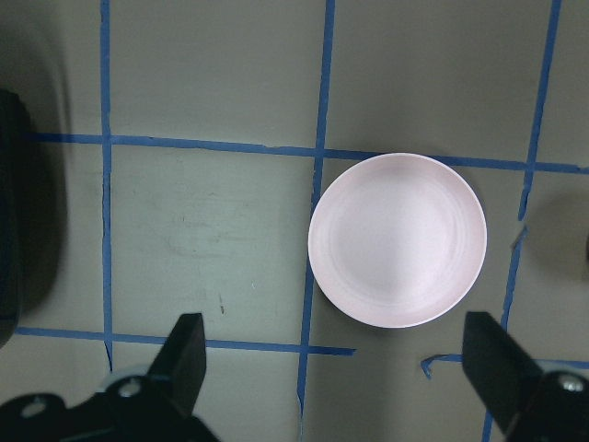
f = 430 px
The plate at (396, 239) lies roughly three hundred fifty-one millimetres from the fingertips.
